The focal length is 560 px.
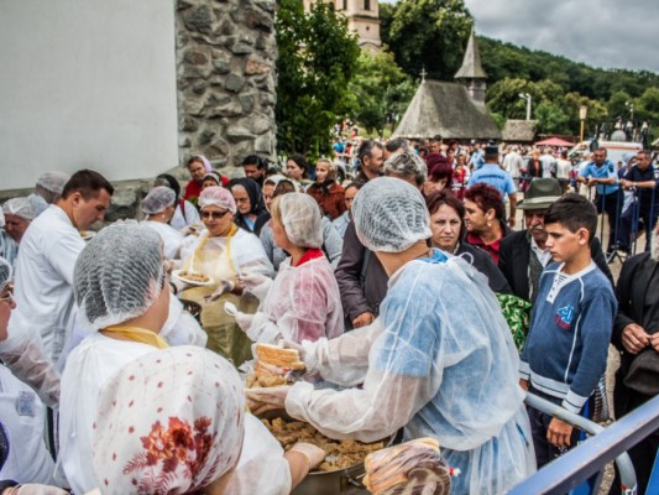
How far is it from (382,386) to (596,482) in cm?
74

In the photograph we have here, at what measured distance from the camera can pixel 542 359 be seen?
3077mm

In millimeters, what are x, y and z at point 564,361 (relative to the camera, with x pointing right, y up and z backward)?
(1272, -619, -2999)

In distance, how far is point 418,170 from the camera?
4840 mm

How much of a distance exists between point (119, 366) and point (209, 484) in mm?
755

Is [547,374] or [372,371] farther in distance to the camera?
[547,374]

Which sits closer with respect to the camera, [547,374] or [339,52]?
[547,374]

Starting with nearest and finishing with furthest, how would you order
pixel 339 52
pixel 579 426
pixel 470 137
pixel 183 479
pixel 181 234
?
1. pixel 183 479
2. pixel 579 426
3. pixel 181 234
4. pixel 339 52
5. pixel 470 137

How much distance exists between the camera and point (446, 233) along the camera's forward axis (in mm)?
3793

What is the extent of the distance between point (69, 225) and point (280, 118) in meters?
6.70

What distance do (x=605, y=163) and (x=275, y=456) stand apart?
1052 centimetres

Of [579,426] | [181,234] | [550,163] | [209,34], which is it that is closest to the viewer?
[579,426]

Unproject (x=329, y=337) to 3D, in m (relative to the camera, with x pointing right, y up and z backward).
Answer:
(0.00, -0.54, -3.38)

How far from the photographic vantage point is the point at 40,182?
5.08 m

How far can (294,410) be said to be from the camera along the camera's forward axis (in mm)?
2191

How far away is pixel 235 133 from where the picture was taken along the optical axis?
7.81m

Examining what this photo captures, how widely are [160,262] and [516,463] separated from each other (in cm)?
158

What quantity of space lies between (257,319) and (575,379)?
1770 mm

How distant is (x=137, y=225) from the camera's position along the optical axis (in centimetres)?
224

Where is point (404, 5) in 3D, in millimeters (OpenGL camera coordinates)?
(10572, 33872, -78107)

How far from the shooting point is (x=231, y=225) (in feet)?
15.9

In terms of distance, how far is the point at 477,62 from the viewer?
7025cm

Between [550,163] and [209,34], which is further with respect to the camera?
[550,163]
